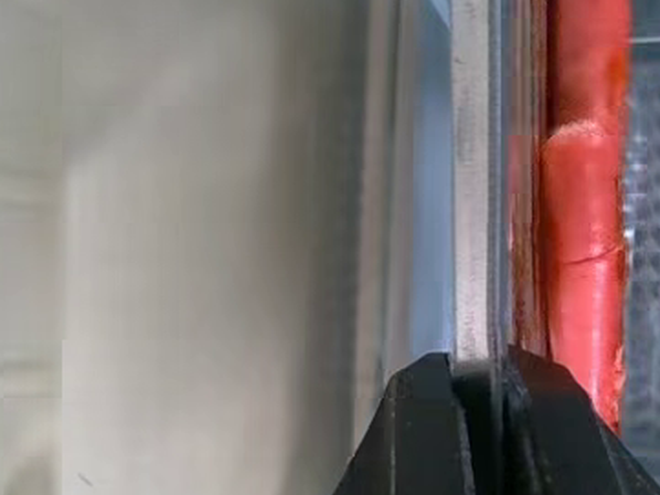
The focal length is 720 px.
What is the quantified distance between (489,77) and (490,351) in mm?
31

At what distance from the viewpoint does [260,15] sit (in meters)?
0.252

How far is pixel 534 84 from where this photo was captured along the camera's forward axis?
0.105 meters

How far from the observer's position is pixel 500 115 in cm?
8.2

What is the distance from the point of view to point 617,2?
0.115m

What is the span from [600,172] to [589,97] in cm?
1.3

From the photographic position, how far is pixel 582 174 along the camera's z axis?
0.107 m

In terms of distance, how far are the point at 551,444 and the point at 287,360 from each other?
196mm

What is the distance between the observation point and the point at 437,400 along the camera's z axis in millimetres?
75

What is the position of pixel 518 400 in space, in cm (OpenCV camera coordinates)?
(2.0, 1.6, 7.3)

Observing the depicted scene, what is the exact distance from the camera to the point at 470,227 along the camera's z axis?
81 mm

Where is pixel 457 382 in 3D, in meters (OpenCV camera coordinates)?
(0.014, 0.015, 0.080)

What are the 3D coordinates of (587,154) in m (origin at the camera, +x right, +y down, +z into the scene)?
(0.039, -0.014, 0.107)

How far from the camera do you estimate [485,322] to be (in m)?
0.079

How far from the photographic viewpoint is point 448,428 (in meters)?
0.070
